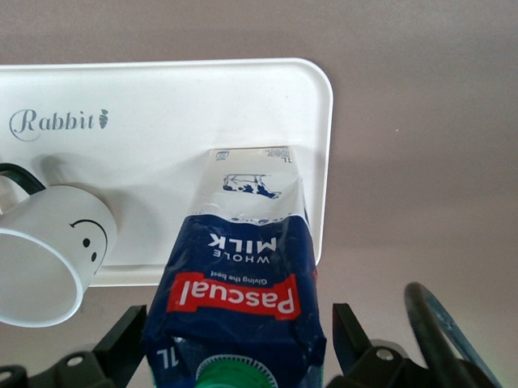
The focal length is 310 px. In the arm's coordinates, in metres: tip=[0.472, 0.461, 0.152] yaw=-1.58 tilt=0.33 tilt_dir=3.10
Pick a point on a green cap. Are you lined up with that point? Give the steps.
Green cap: pixel (222, 373)
Going straight down, the gripper lands at: (249, 189)
Offset right in the picture ≈ -0.003 m
Offset up in the picture ≈ 0.023 m (as if seen from straight overhead; perspective puts the point's pixel below the landing spot)
Picture right, in the arm's axes = (cos(yaw), sin(yaw)) = (cos(-1.58), sin(-1.58)) = (-0.009, -1.000)
Picture up, in the arm's axes = (-sin(yaw), cos(yaw)) = (1.000, -0.009)
Move = offset right × picture right + offset up × picture up = -0.003 × (-0.009, -1.000) + 0.023 × (1.000, -0.009) = (0.023, 0.003) m
Target = tip + move = (0.472, 0.461) + (0.023, 0.003) = (0.495, 0.464) m
Distance to move = √(0.023² + 0.003²) = 0.023 m
Lined up (within 0.02 m)? 0.023 ≥ 0.02, so no
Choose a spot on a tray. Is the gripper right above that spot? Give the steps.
Tray: pixel (125, 132)
Going straight down, the gripper lands at: (249, 189)
Offset right in the picture ≈ -0.108 m
Offset up in the picture ≈ 0.057 m
Picture right, in the arm's axes = (cos(yaw), sin(yaw)) = (cos(-1.58), sin(-1.58)) = (-0.009, -1.000)
Picture up, in the arm's axes = (-sin(yaw), cos(yaw)) = (1.000, -0.009)
Move = offset right × picture right + offset up × picture up = -0.108 × (-0.009, -1.000) + 0.057 × (1.000, -0.009) = (0.058, 0.107) m
Target = tip + move = (0.472, 0.461) + (0.058, 0.107) = (0.530, 0.568) m
Distance to move = √(0.058² + 0.107²) = 0.122 m
Lined up (within 0.02 m)? 0.122 ≥ 0.02, so no
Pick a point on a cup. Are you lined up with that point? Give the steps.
Cup: pixel (58, 234)
Going straight down, the gripper lands at: (249, 189)
Offset right in the picture ≈ -0.142 m
Offset up in the picture ≈ -0.001 m
Picture right, in the arm's axes = (cos(yaw), sin(yaw)) = (cos(-1.58), sin(-1.58)) = (-0.009, -1.000)
Picture up, in the arm's axes = (-sin(yaw), cos(yaw)) = (1.000, -0.009)
Move = offset right × picture right + offset up × picture up = -0.142 × (-0.009, -1.000) + (-0.001) × (1.000, -0.009) = (0.000, 0.142) m
Target = tip + move = (0.472, 0.461) + (0.000, 0.142) = (0.472, 0.603) m
Distance to move = √(0.000² + 0.142²) = 0.142 m
Lined up (within 0.02 m)? 0.142 ≥ 0.02, so no
